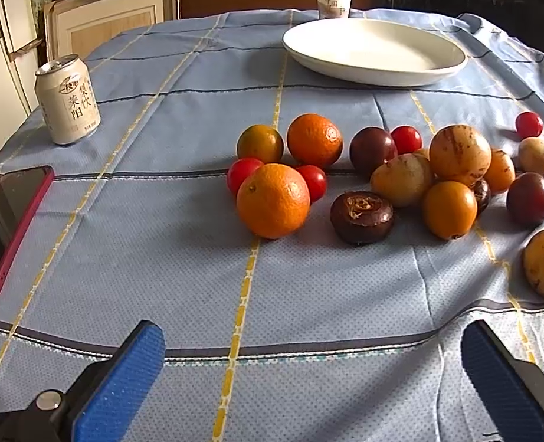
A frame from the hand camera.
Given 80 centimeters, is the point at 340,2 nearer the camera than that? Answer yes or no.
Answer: Yes.
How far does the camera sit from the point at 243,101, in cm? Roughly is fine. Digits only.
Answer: 39
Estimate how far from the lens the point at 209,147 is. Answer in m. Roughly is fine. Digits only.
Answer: 0.33
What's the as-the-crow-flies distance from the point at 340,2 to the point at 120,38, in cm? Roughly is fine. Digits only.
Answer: 46
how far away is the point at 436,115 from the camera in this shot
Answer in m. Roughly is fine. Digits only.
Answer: 0.35
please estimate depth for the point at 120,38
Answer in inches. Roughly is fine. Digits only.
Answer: 26
